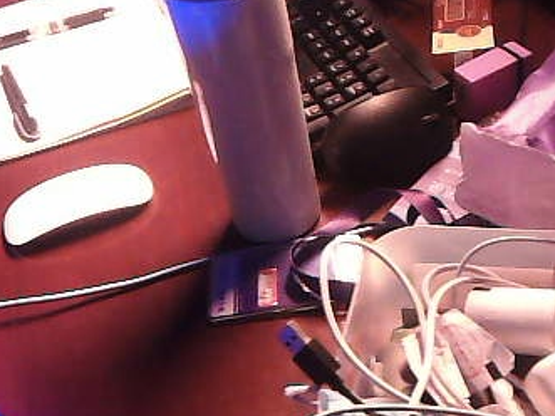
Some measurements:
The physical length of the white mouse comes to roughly 11.7 cm.
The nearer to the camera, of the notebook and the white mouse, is the white mouse.
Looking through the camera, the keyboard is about 64.0 cm away.
